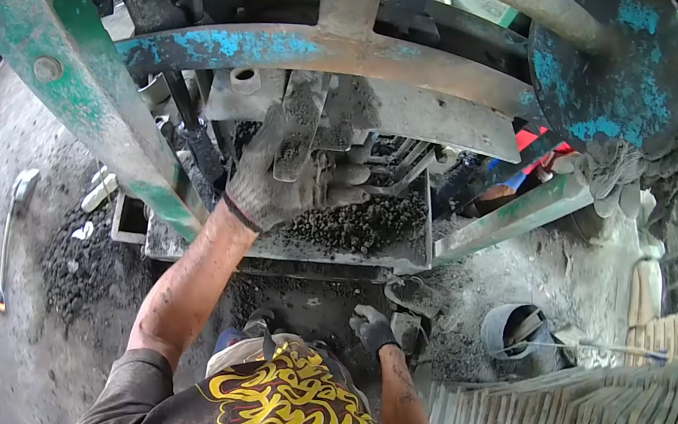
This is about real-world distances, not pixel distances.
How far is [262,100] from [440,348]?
1388 millimetres

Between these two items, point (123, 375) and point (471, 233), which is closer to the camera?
point (123, 375)

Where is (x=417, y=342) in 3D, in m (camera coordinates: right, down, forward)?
(0.391, 0.612, 1.316)

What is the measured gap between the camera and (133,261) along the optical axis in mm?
1225

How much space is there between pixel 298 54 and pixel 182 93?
0.877 feet

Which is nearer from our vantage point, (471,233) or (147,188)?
(147,188)

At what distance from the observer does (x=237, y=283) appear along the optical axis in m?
1.32

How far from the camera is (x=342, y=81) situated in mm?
392

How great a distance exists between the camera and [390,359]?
0.56m

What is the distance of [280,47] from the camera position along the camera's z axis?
1.051ft

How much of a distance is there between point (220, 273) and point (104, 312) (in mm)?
1347

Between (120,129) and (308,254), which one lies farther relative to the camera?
(308,254)

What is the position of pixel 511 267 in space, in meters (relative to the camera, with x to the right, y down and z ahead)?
(1.034, 0.298, 1.559)

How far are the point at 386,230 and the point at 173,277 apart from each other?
0.61 m

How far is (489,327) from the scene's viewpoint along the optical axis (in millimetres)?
1275

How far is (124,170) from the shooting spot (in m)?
0.32

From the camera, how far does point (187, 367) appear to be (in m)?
1.15

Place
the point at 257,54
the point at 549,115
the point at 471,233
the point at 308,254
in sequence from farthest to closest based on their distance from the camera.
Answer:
the point at 308,254
the point at 471,233
the point at 257,54
the point at 549,115

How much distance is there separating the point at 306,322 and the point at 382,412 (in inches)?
35.23

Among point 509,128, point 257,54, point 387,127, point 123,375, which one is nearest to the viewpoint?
point 123,375

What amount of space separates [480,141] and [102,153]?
1.682ft

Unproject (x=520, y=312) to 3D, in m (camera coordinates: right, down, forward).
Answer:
(0.916, 0.462, 1.242)

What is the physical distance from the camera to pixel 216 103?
1.162 ft
